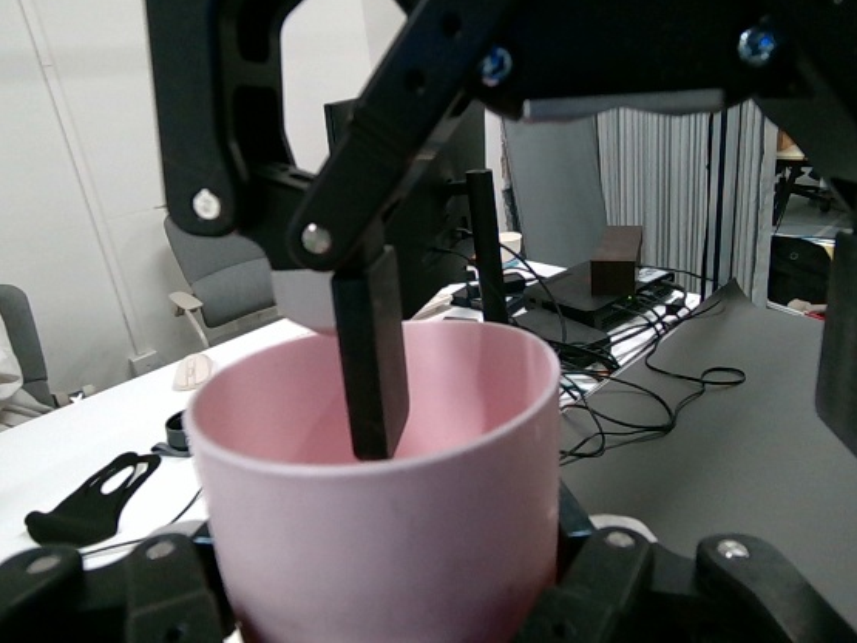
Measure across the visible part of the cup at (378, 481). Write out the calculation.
Physical size ~ 5.9 cm
Edges: (199, 481), (558, 481)
Size in pixels = 558 - 199 = 359 px
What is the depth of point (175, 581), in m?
0.100
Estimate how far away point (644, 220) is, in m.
2.469
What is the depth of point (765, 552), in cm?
10.3
